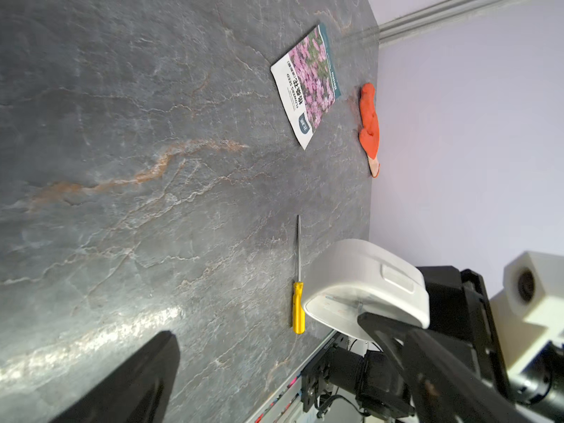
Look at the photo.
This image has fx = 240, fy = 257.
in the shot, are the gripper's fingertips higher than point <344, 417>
yes
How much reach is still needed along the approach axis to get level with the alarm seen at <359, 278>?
5.1 centimetres
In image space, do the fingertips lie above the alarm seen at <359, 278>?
no
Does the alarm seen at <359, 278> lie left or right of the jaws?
right
